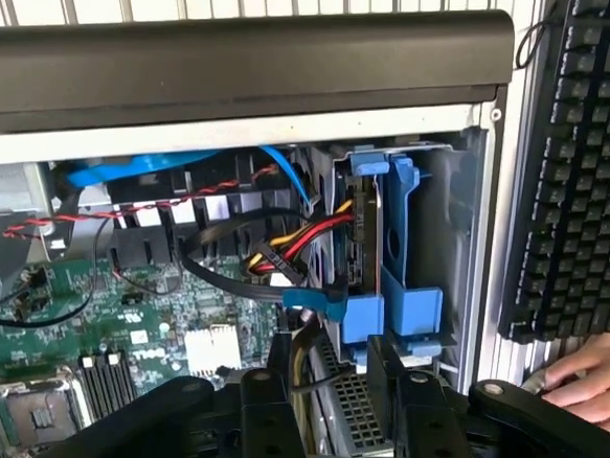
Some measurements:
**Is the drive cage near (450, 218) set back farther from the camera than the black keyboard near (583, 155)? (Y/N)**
N.

